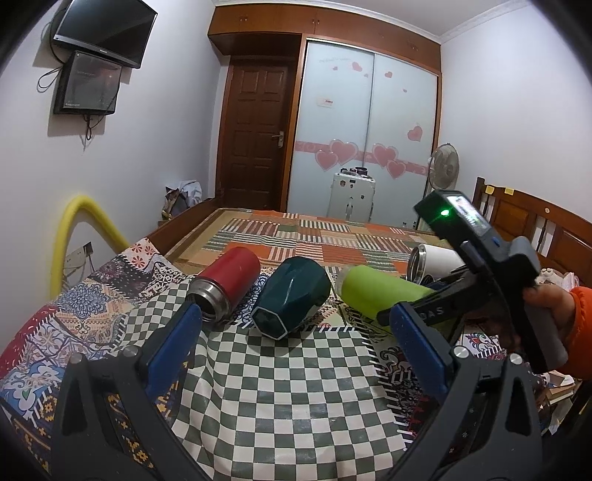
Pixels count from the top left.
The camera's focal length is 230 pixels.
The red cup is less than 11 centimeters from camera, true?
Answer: no
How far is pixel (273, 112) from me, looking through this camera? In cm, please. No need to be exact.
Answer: 239
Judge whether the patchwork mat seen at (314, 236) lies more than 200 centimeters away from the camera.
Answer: no
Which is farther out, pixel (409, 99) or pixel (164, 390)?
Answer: pixel (409, 99)
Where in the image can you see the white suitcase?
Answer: (352, 196)
